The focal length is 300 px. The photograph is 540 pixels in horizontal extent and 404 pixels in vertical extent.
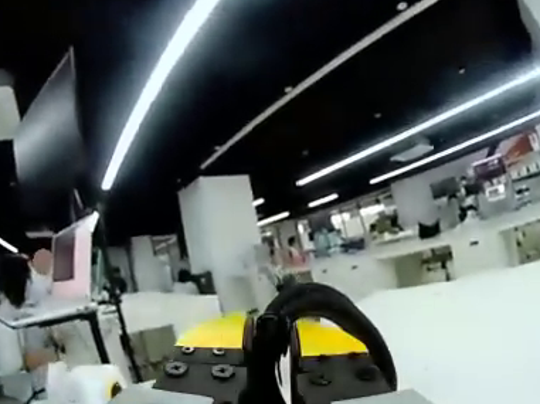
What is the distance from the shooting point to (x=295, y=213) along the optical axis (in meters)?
5.435

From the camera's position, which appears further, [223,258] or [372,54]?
[223,258]

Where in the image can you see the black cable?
(343, 308)

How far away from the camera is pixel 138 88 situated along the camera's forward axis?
8.994ft

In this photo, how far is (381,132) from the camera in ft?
14.747

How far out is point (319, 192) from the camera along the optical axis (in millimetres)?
5429

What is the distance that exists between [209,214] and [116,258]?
228.6 centimetres

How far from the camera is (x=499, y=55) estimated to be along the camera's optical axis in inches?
100.96

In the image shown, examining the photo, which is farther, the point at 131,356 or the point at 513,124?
the point at 513,124

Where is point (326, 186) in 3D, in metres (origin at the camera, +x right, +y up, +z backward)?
(1.031, 0.282, -5.393)

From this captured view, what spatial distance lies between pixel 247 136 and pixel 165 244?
9.061 feet

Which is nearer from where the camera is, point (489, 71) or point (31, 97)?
point (31, 97)

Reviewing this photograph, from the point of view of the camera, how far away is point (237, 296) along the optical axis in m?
4.373

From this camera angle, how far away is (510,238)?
1.735m

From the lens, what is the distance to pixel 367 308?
0.895 meters

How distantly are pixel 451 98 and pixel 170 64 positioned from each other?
373.7 cm

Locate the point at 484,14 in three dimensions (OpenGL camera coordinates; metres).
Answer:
(2.188, 1.882, -2.014)

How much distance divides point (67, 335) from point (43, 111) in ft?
4.276
